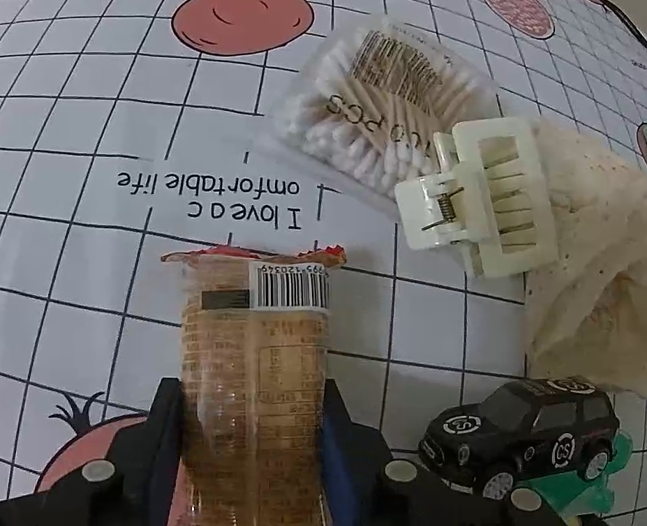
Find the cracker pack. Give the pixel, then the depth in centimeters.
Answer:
(255, 396), 10.3 centimeters

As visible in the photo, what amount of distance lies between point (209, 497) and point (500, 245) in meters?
0.114

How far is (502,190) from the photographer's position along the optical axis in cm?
13.1

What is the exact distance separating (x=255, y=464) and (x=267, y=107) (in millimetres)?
132

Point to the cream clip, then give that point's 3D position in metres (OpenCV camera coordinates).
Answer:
(484,192), at (0.051, -0.022, 0.127)

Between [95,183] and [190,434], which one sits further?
[95,183]

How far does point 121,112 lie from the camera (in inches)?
5.98

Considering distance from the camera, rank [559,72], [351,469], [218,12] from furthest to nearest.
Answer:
[559,72], [218,12], [351,469]

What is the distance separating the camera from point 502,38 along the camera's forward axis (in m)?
0.222

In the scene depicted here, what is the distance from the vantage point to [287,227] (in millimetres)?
148

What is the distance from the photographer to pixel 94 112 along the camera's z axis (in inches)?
5.89

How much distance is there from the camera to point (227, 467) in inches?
3.89

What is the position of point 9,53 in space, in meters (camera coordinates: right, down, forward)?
(-0.151, -0.111, 0.154)

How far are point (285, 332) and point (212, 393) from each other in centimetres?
2.4

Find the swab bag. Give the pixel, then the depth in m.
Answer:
[377, 109], 0.138 m

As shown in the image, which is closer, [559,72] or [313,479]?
[313,479]

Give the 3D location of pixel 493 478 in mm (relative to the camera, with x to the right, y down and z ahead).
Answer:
(49, 57, 100)

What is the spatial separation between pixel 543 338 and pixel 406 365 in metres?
0.050

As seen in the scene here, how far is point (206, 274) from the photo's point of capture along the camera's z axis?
11.1 cm

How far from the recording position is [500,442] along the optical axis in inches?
4.09

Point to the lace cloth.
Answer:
[602, 283]
